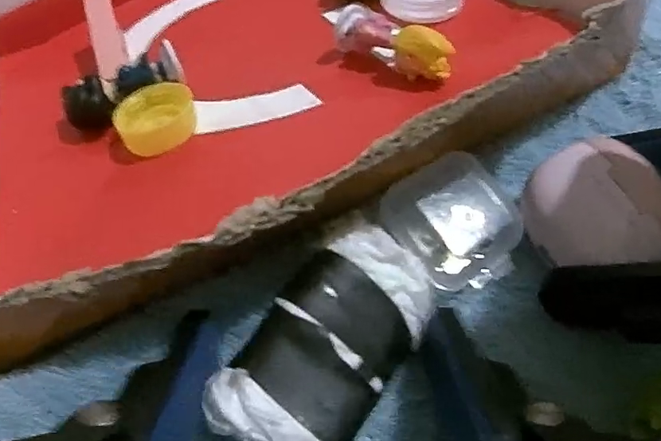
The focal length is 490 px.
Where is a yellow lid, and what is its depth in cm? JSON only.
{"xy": [153, 120], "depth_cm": 16.5}
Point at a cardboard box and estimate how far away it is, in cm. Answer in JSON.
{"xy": [25, 231], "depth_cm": 15.1}
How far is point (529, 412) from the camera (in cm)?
7.7
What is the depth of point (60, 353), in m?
0.11
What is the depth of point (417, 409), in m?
0.11
